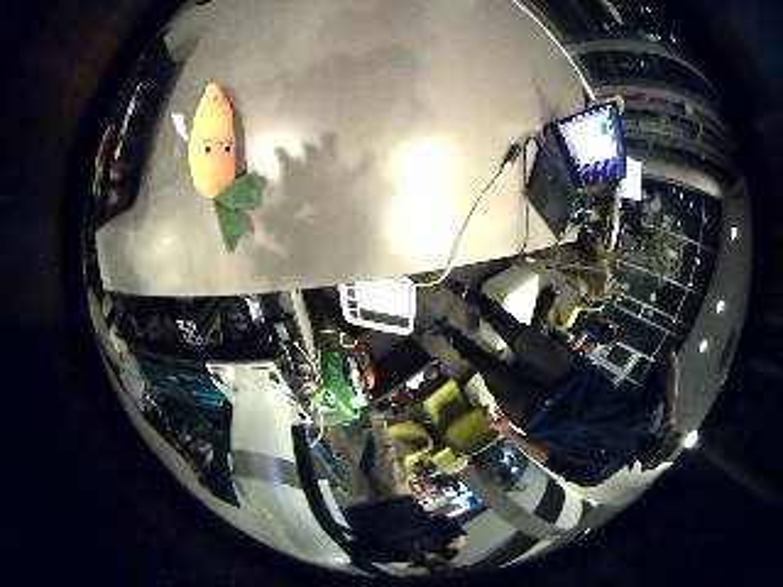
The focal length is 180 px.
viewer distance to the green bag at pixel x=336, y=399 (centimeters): 72.0
